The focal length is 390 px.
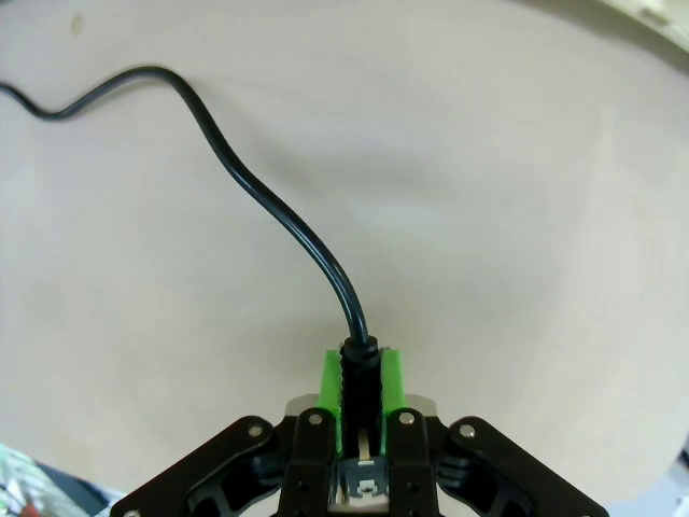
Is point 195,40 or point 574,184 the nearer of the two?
point 195,40

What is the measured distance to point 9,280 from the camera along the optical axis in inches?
8.48

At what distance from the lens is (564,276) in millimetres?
228

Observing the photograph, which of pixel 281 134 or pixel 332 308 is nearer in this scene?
pixel 281 134

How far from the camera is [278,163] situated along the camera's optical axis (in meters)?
0.209

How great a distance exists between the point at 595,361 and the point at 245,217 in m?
0.263

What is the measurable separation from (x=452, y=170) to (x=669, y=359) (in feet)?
0.853

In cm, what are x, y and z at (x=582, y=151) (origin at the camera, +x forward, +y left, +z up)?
(21.2, -15.4, 7.5)

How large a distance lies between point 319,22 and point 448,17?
3.02 inches

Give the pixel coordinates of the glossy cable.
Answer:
(269, 205)

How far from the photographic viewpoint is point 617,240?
22.5cm

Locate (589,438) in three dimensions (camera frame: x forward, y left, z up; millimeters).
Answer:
(258, -203, -143)

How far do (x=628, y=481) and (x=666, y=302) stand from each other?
0.196 m

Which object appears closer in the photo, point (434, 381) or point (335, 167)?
point (335, 167)

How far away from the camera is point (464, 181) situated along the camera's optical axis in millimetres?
215

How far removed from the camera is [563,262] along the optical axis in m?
0.226

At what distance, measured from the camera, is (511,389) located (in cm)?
24.3

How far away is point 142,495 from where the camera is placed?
0.069 meters
